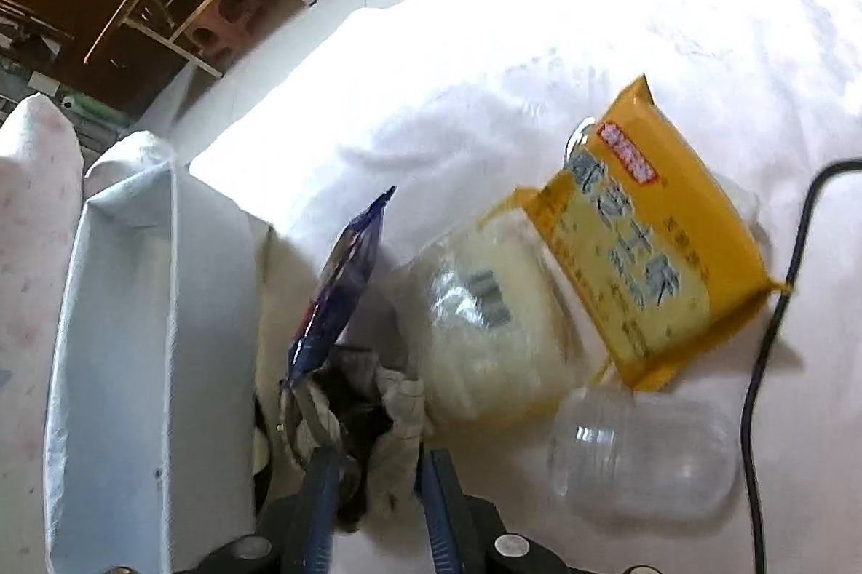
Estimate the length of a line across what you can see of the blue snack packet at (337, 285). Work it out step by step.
Physical span ≈ 1.9 cm
Endpoints: (320, 278), (361, 296)
Apparent span = sqrt((361 - 320)^2 + (296 - 278)^2) = 45 px
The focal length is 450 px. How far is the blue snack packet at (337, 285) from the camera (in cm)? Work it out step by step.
Depth = focal length * physical span / apparent span = 450 * 1.9 / 45 = 19.0 cm
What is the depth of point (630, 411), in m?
0.146
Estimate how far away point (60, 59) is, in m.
1.555
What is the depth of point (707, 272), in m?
0.107
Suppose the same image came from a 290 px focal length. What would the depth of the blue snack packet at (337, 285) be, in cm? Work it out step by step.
Depth = focal length * physical span / apparent span = 290 * 1.9 / 45 = 12.2 cm
